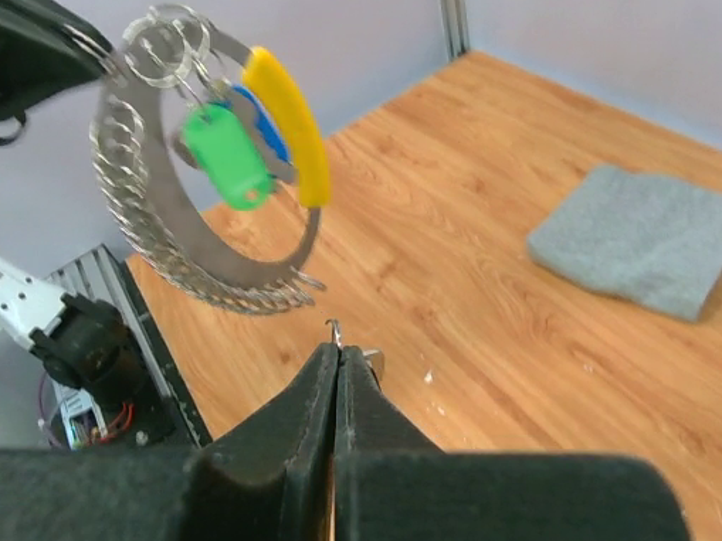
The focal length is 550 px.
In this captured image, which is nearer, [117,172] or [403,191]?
[117,172]

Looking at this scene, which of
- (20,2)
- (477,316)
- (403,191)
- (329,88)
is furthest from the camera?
(329,88)

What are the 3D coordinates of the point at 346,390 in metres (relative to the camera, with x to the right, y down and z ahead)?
(-0.003, 0.023, 0.107)

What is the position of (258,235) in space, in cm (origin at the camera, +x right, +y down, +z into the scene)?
(-14.9, -5.0, 81.0)

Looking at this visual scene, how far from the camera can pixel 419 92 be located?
0.954 metres

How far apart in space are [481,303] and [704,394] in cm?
23.3

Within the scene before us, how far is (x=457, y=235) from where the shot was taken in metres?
0.709

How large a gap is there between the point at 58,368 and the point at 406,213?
46.1 centimetres

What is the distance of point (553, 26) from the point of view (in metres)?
0.829

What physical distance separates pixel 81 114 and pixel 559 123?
680 mm

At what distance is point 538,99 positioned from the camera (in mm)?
855

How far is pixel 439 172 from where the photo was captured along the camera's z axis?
2.632 feet

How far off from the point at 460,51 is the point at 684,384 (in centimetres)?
75.0

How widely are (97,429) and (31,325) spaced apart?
0.171 meters

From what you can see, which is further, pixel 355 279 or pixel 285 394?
pixel 355 279

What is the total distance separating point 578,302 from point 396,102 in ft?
1.670

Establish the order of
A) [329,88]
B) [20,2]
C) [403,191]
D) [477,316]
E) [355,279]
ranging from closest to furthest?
[20,2], [477,316], [355,279], [403,191], [329,88]

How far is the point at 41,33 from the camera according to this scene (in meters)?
0.192

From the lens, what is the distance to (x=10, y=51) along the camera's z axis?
20.4 cm

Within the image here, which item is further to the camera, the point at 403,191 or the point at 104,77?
the point at 403,191

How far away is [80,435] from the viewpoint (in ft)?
2.129

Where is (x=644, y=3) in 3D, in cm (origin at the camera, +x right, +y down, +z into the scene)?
(35.2, -33.1, 68.6)

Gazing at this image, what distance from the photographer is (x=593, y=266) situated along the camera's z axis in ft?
1.942
